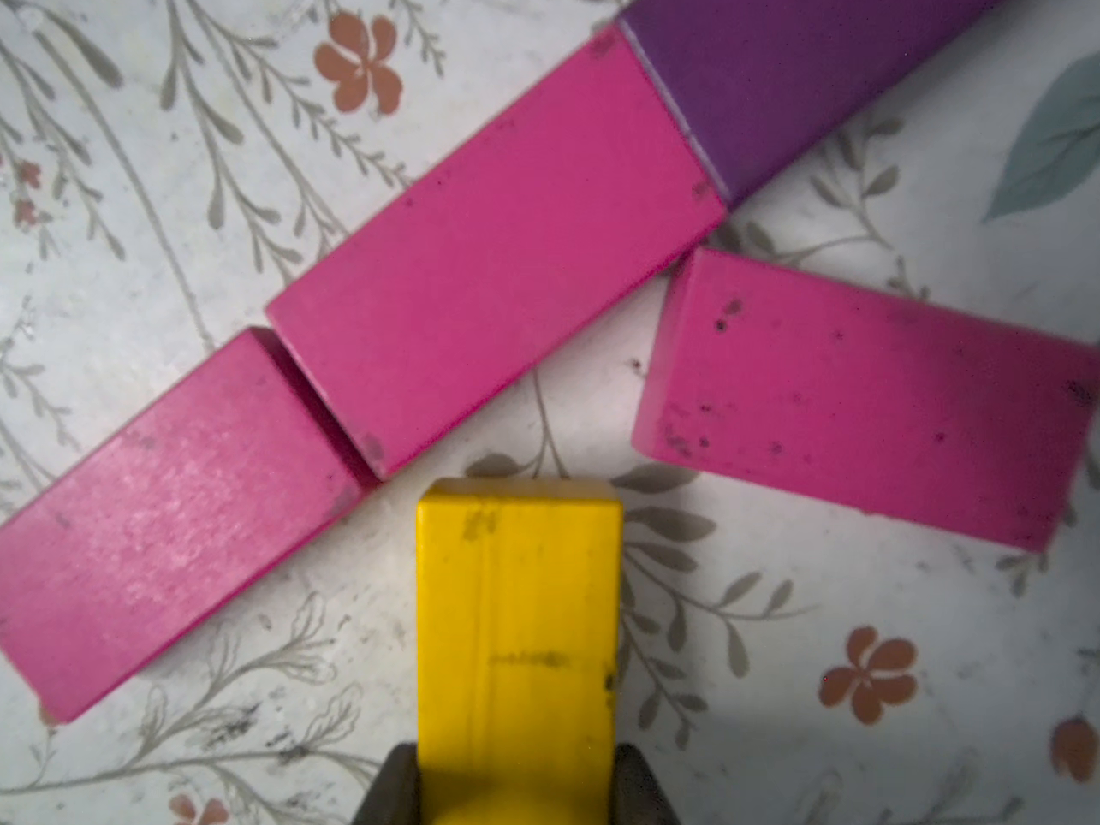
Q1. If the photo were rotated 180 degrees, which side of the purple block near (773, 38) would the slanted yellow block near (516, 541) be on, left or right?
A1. right

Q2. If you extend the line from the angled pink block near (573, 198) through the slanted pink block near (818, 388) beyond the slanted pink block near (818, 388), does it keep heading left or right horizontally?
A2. right

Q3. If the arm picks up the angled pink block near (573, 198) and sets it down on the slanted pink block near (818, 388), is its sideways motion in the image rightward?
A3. yes

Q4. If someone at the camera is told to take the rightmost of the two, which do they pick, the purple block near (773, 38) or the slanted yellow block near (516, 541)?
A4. the purple block

